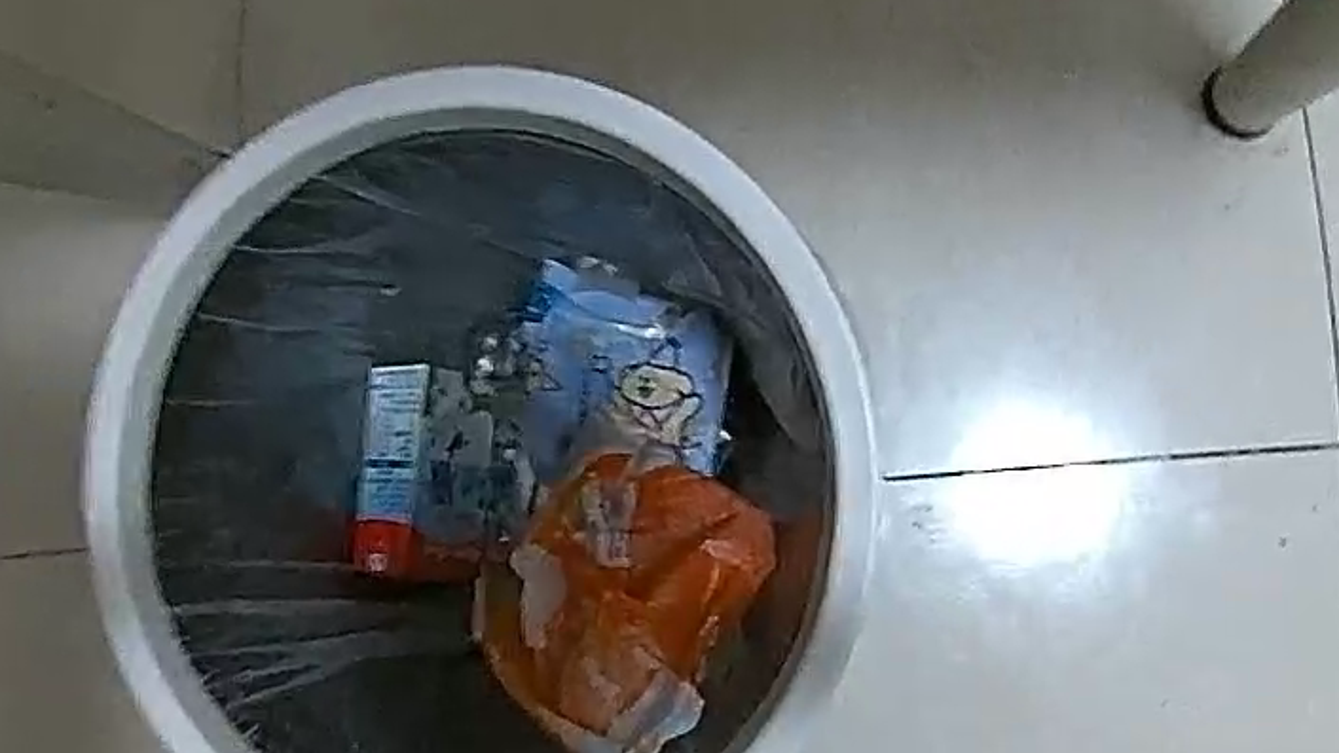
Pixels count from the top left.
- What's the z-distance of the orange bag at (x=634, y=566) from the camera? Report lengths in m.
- 0.385 meters
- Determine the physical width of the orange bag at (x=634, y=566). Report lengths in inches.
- 4.0 inches
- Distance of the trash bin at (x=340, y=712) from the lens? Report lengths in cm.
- 40.2 centimeters
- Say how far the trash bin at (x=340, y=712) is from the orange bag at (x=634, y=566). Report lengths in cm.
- 12.4 centimeters
